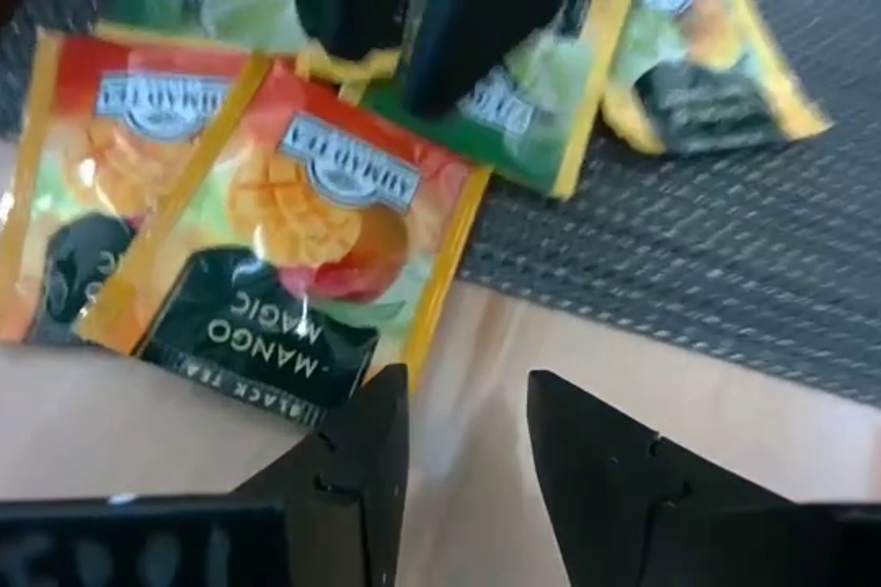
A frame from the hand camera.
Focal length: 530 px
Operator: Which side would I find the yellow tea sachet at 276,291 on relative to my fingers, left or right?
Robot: left
